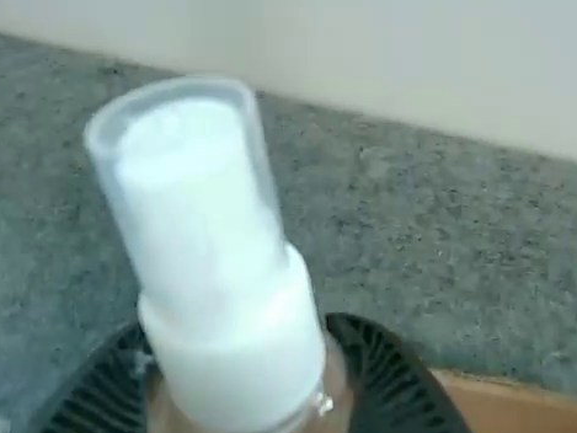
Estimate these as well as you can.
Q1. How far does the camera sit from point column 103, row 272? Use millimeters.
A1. Approx. 227mm

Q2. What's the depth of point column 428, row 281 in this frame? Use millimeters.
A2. Approx. 223mm

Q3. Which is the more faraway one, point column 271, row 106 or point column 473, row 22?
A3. Point column 271, row 106

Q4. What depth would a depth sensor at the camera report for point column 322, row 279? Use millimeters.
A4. Approx. 224mm

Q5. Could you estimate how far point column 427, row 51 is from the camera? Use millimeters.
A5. Approx. 251mm

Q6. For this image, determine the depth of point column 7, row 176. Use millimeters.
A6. Approx. 256mm

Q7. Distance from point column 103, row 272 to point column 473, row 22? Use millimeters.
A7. Approx. 186mm

